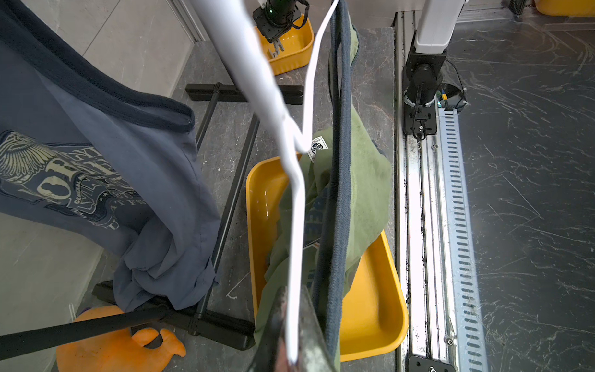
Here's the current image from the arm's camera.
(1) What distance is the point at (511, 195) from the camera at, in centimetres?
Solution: around 43.9 centimetres
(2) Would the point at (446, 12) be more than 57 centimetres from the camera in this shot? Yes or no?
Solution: no
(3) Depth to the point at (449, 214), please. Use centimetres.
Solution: around 44.7 centimetres
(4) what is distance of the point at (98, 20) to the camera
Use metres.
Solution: around 0.528 metres
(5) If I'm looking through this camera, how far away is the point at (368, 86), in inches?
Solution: around 23.3 inches
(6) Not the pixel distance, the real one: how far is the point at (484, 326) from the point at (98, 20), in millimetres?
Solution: around 1035 millimetres
